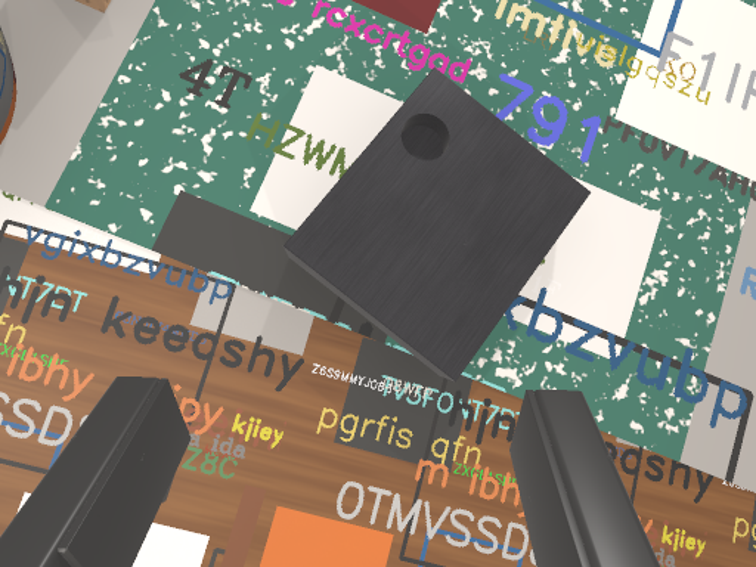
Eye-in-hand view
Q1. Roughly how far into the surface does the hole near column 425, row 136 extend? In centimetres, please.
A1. 1.0 cm.

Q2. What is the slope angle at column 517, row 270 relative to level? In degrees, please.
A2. 0 degrees.

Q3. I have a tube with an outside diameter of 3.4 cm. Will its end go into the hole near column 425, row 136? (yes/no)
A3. No.

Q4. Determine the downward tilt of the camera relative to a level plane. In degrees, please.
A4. 81 degrees.

